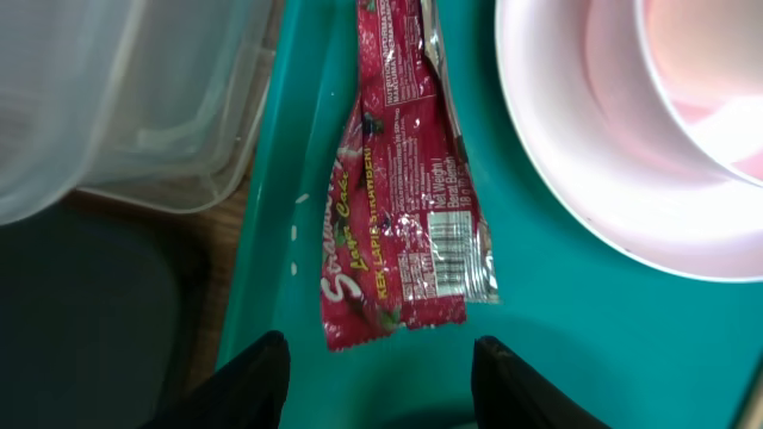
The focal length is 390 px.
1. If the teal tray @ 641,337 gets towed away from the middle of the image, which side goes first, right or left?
right
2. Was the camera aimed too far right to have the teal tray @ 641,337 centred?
no
